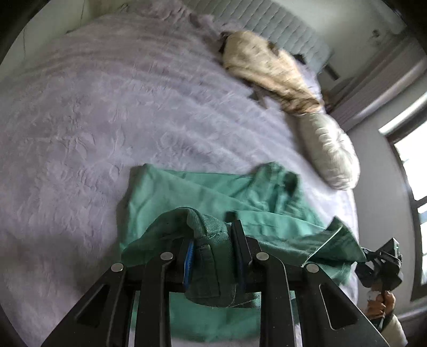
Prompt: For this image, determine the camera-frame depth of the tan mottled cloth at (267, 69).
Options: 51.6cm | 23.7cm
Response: 51.6cm

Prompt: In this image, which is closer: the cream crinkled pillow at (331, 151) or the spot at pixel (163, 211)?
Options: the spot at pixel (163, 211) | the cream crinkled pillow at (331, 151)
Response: the spot at pixel (163, 211)

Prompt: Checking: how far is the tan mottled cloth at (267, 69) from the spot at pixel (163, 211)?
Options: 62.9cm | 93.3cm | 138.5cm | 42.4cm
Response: 62.9cm

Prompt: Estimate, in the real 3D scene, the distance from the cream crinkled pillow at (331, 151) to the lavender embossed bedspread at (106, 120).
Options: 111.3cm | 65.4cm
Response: 65.4cm

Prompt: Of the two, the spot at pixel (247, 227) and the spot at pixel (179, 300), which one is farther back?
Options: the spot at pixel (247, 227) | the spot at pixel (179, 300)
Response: the spot at pixel (247, 227)

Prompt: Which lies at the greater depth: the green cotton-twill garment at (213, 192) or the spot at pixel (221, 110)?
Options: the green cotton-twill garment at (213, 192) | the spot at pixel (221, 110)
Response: the spot at pixel (221, 110)

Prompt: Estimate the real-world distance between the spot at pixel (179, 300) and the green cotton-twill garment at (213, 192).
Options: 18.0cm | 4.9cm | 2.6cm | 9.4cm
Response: 18.0cm

